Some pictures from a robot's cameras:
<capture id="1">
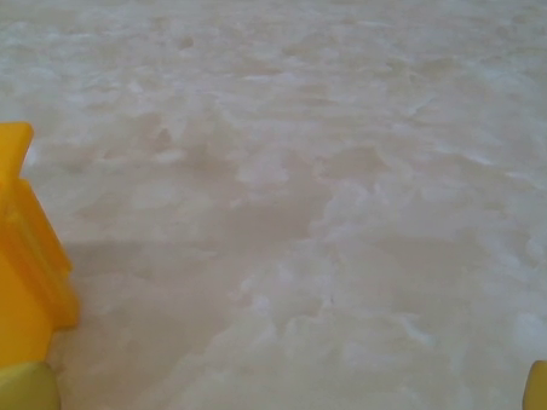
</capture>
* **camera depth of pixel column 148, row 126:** 29.3 centimeters
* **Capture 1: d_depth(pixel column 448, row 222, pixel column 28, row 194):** 7.6 centimeters
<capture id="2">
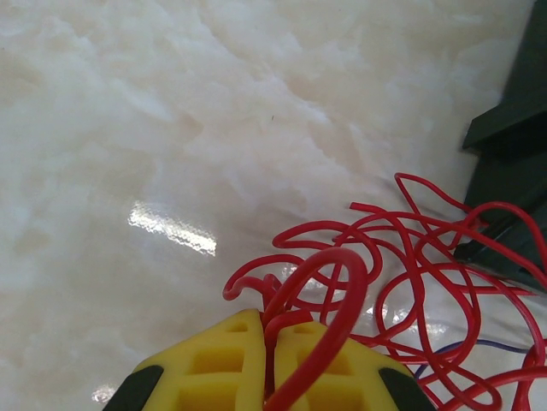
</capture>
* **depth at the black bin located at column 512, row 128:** 12.3 centimeters
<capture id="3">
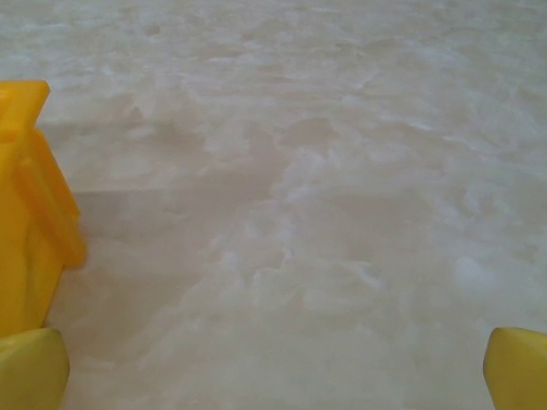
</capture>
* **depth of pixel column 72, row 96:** 28.6 centimeters
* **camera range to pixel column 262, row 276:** 19.7 centimeters
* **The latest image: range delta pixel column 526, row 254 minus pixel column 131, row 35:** -13.6 centimeters
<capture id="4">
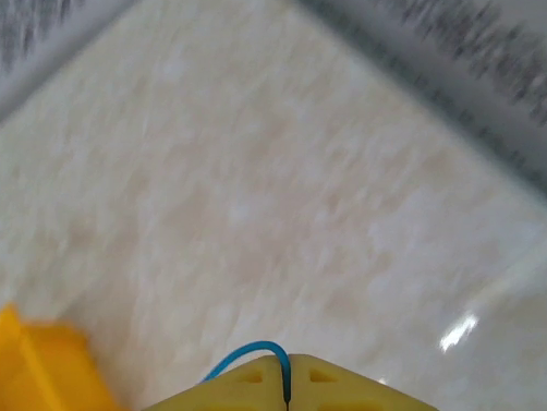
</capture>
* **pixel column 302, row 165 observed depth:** 40.1 centimeters
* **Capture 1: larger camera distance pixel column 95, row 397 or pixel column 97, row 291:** pixel column 97, row 291
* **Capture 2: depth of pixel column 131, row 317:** 13.2 centimeters
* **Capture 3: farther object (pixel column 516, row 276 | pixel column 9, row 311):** pixel column 516, row 276
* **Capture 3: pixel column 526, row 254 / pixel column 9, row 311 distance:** 22.4 centimeters
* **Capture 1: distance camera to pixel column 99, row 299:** 20.8 centimeters
